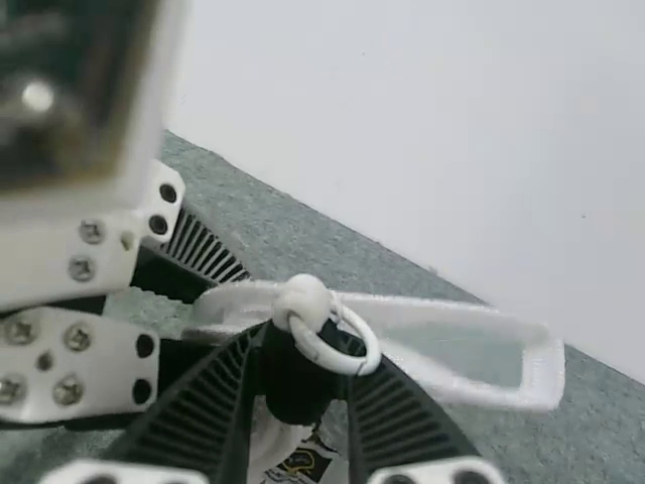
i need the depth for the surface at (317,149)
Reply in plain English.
Maybe 481 millimetres.
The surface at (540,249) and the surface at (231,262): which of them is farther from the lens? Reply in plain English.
It would be the surface at (540,249).
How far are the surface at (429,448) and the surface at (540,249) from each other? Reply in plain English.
I'd say 410 millimetres.
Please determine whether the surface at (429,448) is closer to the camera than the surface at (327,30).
Yes
